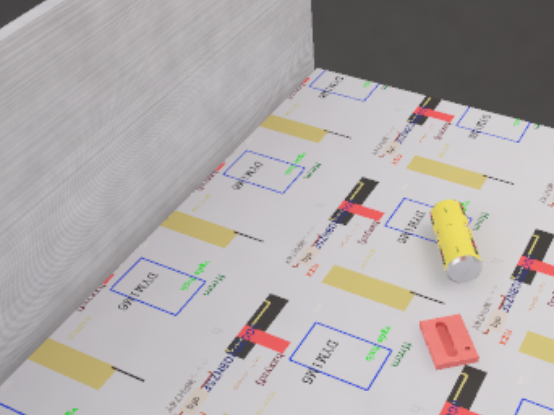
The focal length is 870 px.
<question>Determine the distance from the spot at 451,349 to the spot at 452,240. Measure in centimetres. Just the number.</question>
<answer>16.9</answer>
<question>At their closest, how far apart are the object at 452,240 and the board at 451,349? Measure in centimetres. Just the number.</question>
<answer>6.4</answer>
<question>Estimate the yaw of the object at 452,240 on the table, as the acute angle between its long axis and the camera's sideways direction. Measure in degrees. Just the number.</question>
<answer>87</answer>
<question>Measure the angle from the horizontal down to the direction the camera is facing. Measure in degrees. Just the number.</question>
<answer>40</answer>
